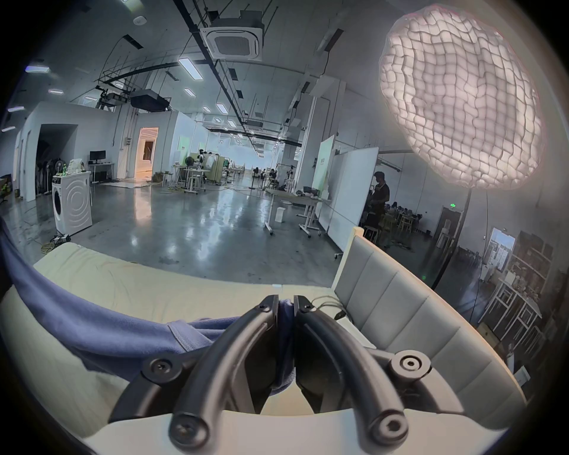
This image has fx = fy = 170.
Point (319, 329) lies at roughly 2.6 in from the camera.
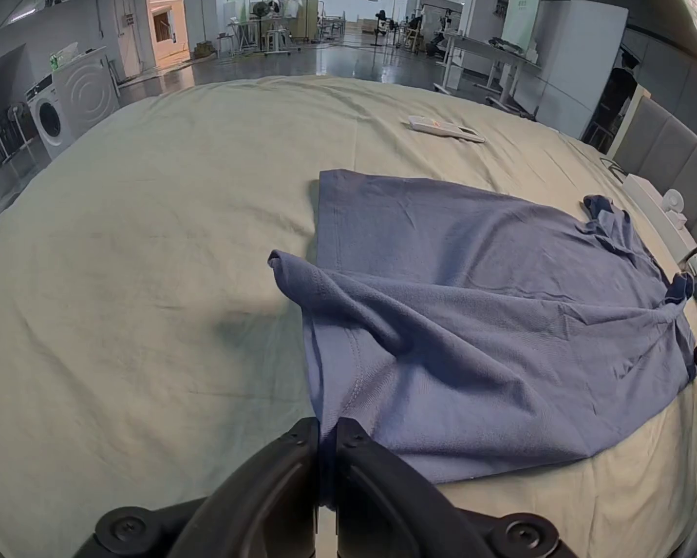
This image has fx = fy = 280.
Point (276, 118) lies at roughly 18.0 in from the camera.
